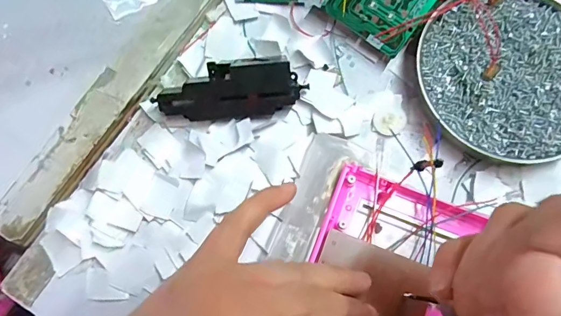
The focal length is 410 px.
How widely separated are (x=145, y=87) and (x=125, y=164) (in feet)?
0.19

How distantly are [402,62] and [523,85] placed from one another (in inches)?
3.46

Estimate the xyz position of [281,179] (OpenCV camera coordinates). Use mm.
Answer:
(1, 15, 284)

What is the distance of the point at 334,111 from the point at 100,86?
0.559 ft

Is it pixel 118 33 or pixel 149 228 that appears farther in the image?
pixel 118 33

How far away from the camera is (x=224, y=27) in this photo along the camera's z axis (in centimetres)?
31.8

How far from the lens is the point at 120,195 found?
0.933 ft

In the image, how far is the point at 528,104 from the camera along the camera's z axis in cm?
29.7

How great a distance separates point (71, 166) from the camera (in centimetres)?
28.3

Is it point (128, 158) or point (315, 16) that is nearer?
point (128, 158)

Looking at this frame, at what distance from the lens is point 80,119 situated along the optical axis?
0.29 meters

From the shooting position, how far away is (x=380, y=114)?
0.30 m

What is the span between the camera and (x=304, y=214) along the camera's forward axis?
25.7cm

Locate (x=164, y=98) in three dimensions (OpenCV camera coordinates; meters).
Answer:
(-0.079, -0.040, 0.277)

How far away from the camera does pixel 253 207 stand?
21.2cm

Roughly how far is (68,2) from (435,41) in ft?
0.92

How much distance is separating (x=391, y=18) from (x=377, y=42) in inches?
0.76

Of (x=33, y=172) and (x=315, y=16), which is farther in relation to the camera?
(x=315, y=16)

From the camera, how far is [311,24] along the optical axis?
32.4 centimetres

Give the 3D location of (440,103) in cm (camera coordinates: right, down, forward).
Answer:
(11.7, -4.0, 29.7)

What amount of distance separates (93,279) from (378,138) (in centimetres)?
22.2
